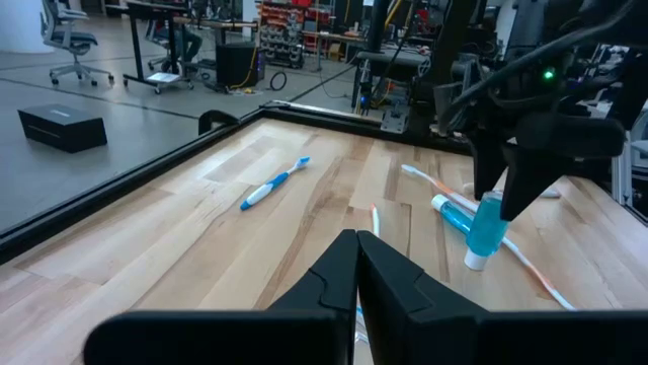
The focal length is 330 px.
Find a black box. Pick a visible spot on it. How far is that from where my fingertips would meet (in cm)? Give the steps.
Where the fingertips would meet: pixel (357, 242), depth ≈ 11.0 cm
Black box: pixel (59, 126), depth ≈ 184.6 cm
Forward = object depth − fingertip depth = 184.6 − 11.0 = 173.6 cm
Right of the fingertips ≈ -153.4 cm
Down from the fingertips ≈ -35.6 cm
Total distance = √(forward² + right² + down²) = √(173.6² + (-153.4)² + (-35.6)²) = 234.4 cm
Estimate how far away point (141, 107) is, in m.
2.48
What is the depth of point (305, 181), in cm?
38.7
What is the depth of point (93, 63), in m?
3.17
